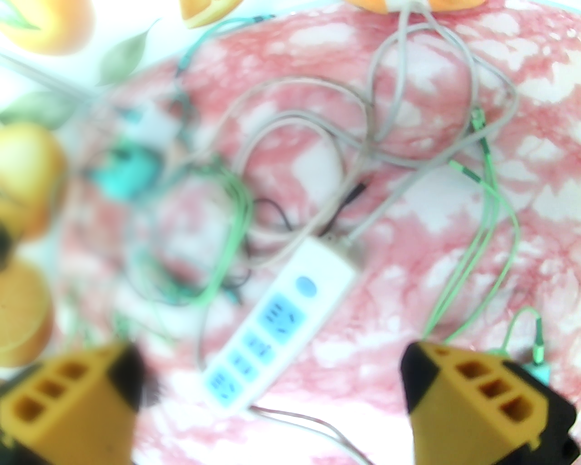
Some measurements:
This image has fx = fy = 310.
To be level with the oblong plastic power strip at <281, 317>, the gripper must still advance 11.4 centimeters.
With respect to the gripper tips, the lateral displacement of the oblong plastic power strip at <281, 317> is 0.5 centimeters to the right.
